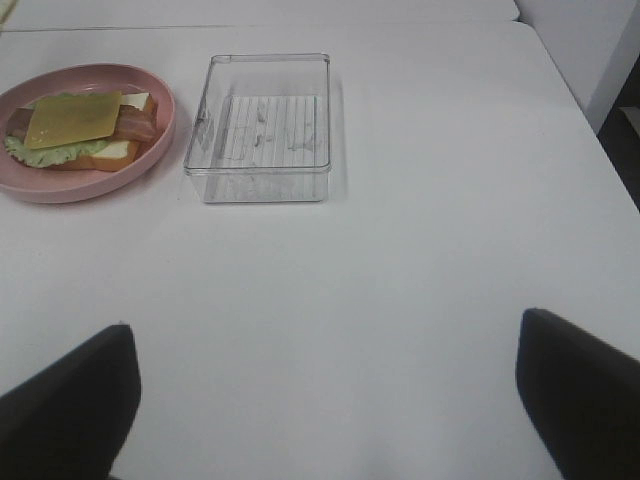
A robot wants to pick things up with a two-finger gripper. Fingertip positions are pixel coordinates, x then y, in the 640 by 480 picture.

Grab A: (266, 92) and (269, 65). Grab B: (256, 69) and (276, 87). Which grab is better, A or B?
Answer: A

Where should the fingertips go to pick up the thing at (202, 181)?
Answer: [[193, 105], [228, 106]]

